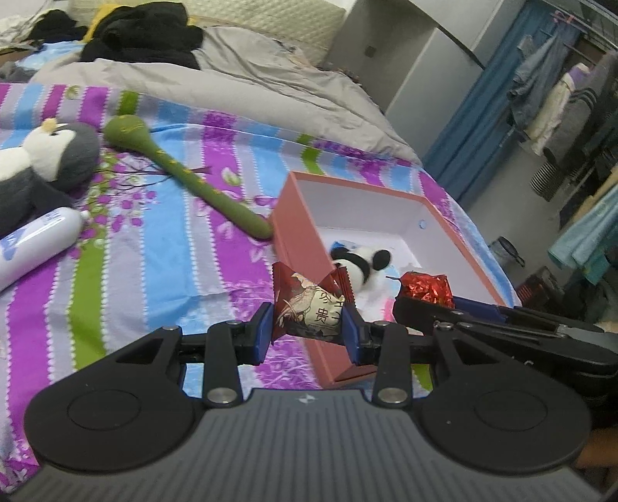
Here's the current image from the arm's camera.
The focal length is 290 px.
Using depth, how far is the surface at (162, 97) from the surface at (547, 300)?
201.6 cm.
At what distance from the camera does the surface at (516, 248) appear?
193.4 cm.
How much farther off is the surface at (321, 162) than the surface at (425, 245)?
15.0 cm.
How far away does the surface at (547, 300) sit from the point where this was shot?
124.7 cm.
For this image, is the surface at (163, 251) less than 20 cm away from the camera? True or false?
False.
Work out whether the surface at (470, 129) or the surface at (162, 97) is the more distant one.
The surface at (470, 129).
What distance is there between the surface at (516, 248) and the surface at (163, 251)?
247.2 cm.
